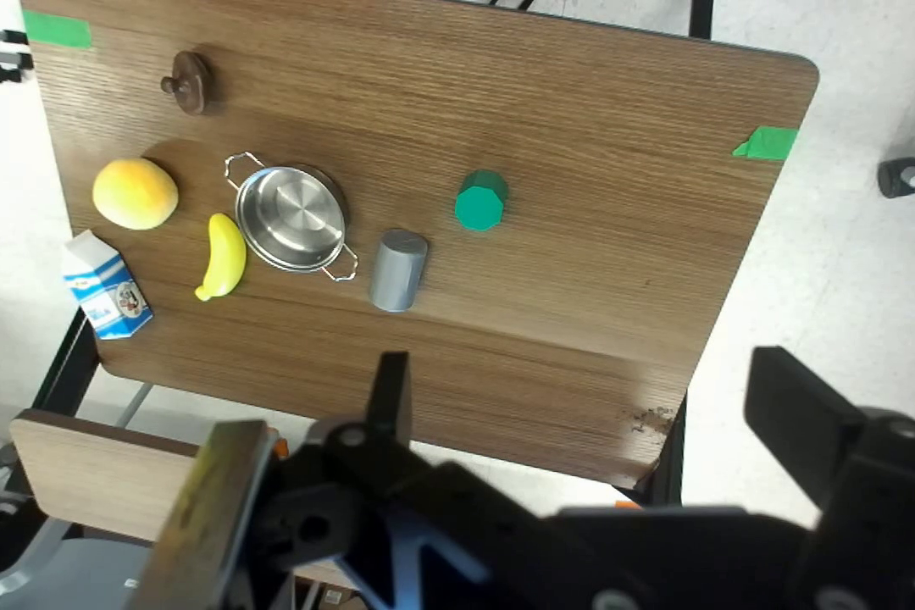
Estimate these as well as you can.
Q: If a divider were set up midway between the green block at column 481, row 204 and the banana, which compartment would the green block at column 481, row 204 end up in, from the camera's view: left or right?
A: Right
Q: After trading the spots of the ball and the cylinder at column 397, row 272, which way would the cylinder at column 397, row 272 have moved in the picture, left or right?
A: Left
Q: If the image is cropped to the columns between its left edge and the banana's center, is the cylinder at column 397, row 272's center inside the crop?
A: No
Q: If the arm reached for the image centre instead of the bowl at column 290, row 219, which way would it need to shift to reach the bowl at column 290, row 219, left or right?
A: Left
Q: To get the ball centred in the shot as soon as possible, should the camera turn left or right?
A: Left
